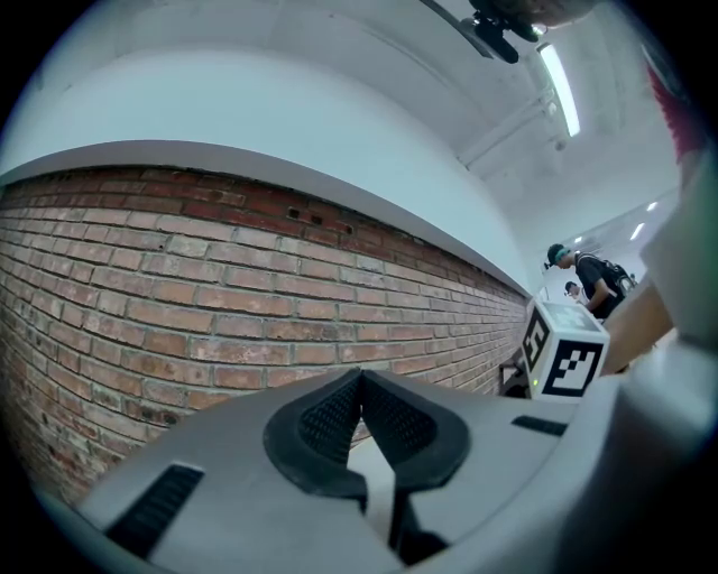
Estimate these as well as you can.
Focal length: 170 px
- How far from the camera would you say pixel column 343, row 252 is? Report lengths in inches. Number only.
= 21.8
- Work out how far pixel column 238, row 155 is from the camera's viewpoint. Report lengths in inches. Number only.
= 12.8
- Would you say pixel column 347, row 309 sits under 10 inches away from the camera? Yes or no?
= No.
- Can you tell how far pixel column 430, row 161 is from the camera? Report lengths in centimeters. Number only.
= 93.1
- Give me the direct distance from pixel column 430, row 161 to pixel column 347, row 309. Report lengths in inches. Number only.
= 44.1
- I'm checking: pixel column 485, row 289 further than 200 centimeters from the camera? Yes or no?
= No.
